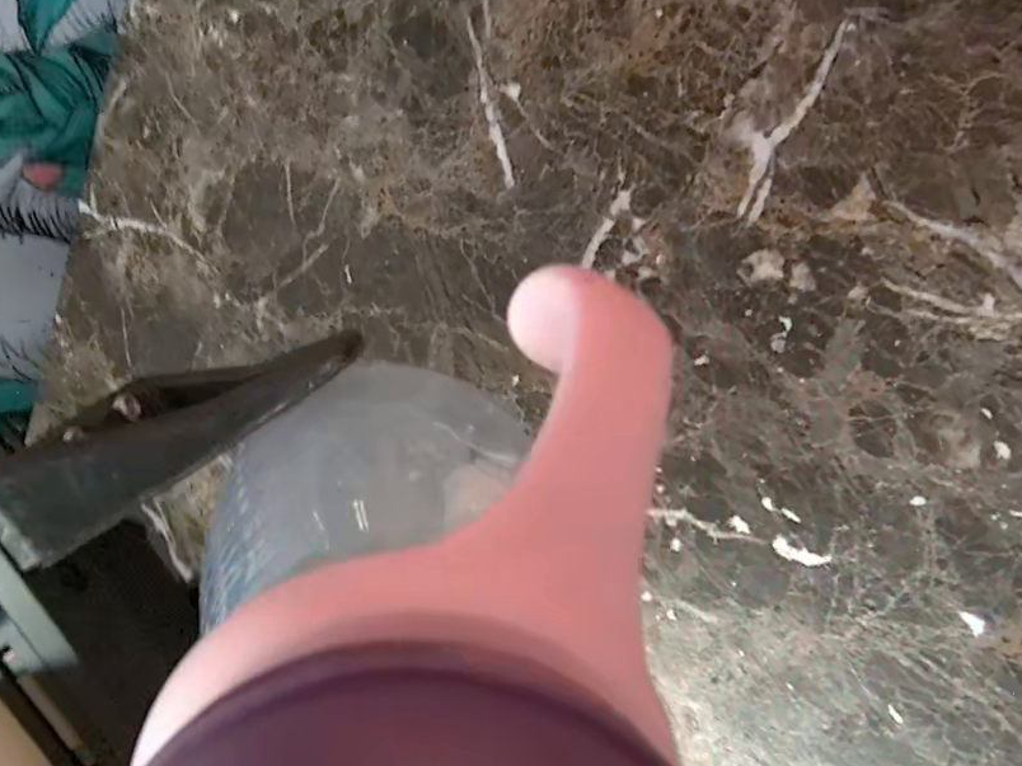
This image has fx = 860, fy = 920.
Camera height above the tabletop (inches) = 13.5
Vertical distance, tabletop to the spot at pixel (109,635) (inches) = 9.5
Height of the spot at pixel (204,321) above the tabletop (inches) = 0.0
